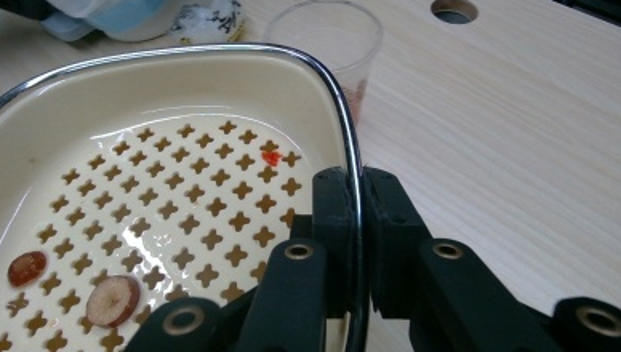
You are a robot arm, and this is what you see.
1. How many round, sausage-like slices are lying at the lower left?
Two slices
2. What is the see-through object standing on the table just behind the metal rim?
It is a clear plastic cup.
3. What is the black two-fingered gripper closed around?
The gripper is closed around the metal-rimmed edge of the cream basket.
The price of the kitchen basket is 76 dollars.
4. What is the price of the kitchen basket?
The kitchen basket costs 76 dollars.
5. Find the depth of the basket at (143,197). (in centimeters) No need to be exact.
18 cm
